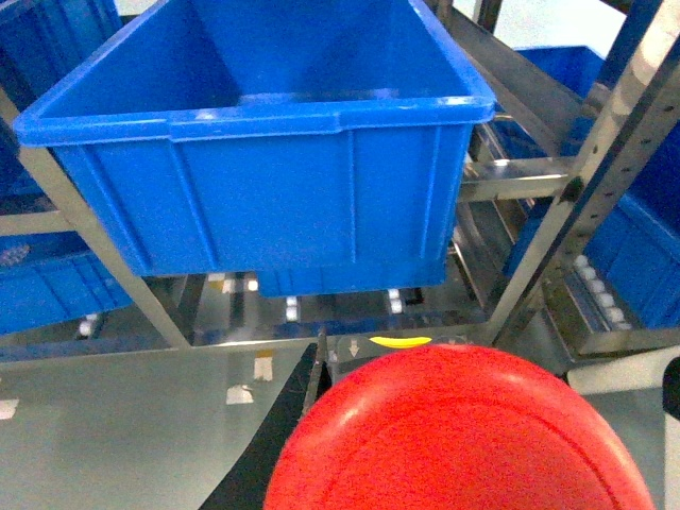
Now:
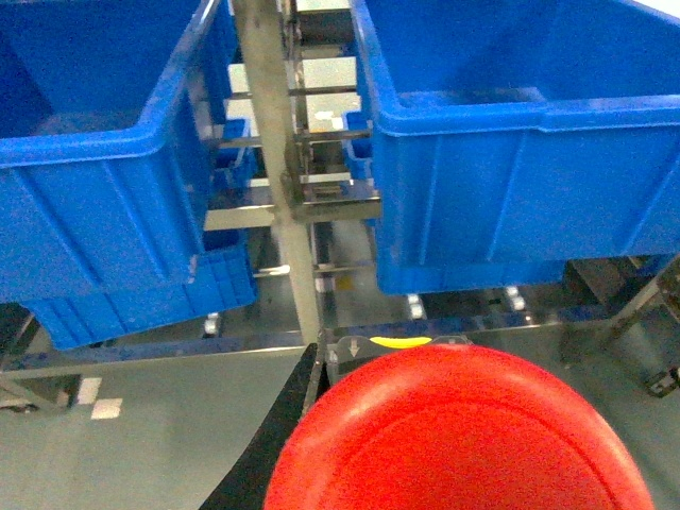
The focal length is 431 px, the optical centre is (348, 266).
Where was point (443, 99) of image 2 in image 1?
[288, 101]
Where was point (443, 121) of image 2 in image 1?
[72, 132]
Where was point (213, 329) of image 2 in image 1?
[87, 331]
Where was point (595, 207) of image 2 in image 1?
[297, 216]
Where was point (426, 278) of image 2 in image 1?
[303, 281]
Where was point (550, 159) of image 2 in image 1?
[216, 169]
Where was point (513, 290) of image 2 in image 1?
[395, 293]
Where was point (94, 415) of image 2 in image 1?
out of view
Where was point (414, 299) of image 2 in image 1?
[293, 301]
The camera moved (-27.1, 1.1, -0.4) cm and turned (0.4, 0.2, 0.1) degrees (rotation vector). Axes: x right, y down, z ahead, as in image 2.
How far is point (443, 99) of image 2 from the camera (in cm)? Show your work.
Match in image 1: (288, 101)
Lens distortion: small
Without the rotation = (288, 101) rotated by (-0.4, -0.2, -0.1) degrees = (286, 104)
Disparity in x = 286 - 443 = -157 px
Pixels from centre = 286 - 348 = -62 px
Depth = (focal length · move right - pixels from centre · move ahead) / disparity = (431 · (-27.1) - (-62) · (-0.4)) / (-157) = (-11680.1 - 24.8) / (-157) = -11704.9 / (-157) = 74.6 cm
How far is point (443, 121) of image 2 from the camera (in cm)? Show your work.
Match in image 1: (72, 132)
Lens distortion: small
Without the rotation = (72, 132) rotated by (-0.4, -0.2, -0.1) degrees = (70, 135)
Disparity in x = 70 - 443 = -373 px
Pixels from centre = 70 - 348 = -278 px
Depth = (focal length · move right - pixels from centre · move ahead) / disparity = (431 · (-27.1) - (-278) · (-0.4)) / (-373) = (-11680.1 - 111.2) / (-373) = -11791.3 / (-373) = 31.6 cm
